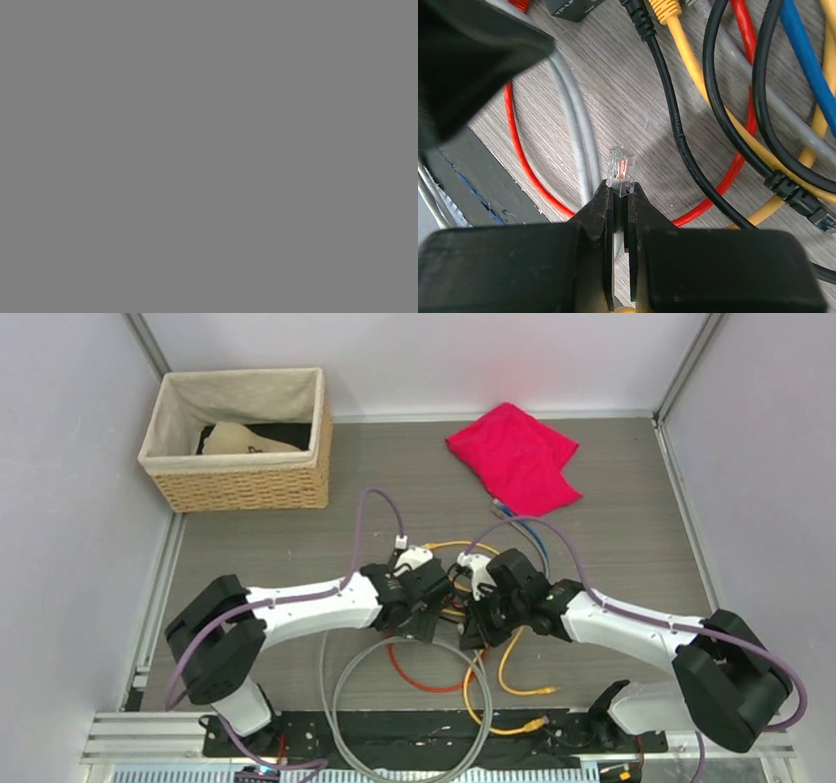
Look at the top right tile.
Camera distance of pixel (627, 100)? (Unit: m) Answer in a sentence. Along the camera's viewing axis, pixel (627, 100) is 0.165 meters out.
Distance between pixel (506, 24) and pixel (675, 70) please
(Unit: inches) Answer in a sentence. Between pixel (506, 24) and pixel (675, 70), the distance is 3.5 inches.
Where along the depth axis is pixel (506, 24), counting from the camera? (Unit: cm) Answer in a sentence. Pixel (506, 24) is at a depth of 9.4 centimeters.
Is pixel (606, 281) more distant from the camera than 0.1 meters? Nope
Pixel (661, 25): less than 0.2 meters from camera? Yep
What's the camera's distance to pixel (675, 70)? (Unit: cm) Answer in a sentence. Pixel (675, 70) is at a depth of 14.6 centimeters.
